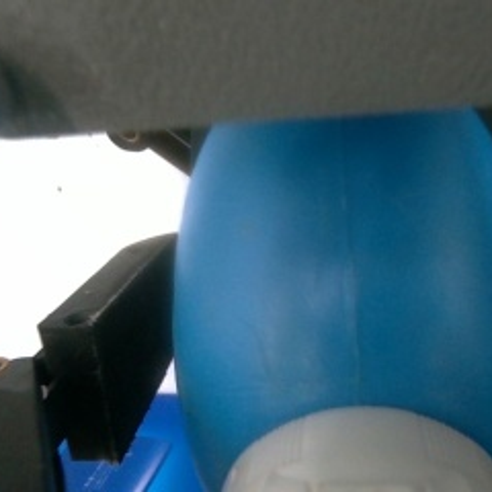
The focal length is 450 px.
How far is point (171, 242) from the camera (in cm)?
9.5
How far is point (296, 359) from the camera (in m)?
0.063
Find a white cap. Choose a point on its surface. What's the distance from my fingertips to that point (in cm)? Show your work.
Where the fingertips would meet: at (343, 275), depth ≈ 11.4 cm
White cap: at (357, 447), depth ≈ 5.5 cm
Ahead = object depth - fingertip depth = 5.5 - 11.4 = -5.9 cm
Right of the fingertips ≈ -0.3 cm
Down from the fingertips ≈ 1.8 cm
Distance = sqrt(ahead^2 + right^2 + down^2) = sqrt((-5.9)^2 + (-0.3)^2 + 1.8^2) = 6.2 cm
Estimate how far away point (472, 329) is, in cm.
6.3
